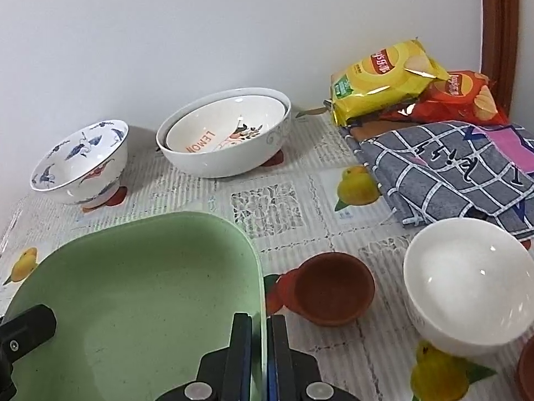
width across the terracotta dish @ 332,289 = 7.0 cm
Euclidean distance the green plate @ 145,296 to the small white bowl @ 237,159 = 29.2 cm
